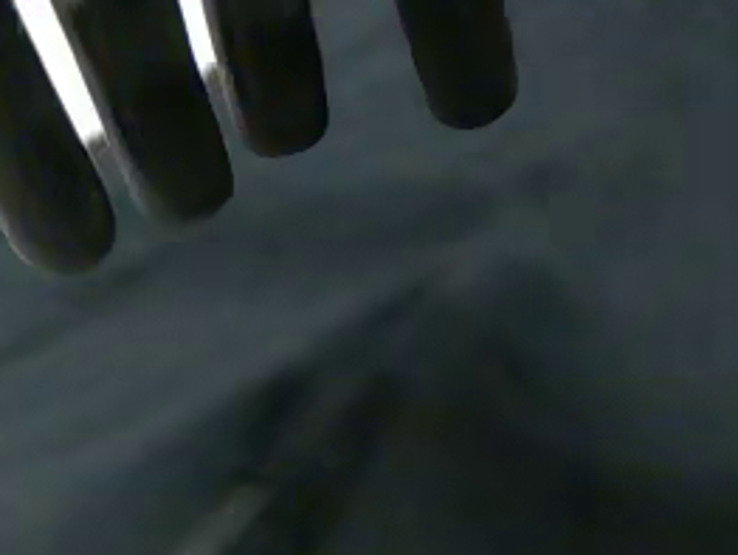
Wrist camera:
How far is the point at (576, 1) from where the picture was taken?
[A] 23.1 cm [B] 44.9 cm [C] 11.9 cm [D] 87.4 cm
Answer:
B
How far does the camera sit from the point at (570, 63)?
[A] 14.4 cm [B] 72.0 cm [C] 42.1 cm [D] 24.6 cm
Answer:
C
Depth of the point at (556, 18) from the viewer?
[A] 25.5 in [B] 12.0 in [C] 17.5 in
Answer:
C
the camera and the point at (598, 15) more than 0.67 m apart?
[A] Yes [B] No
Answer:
B
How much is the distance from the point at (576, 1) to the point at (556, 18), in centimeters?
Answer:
1.2 cm.
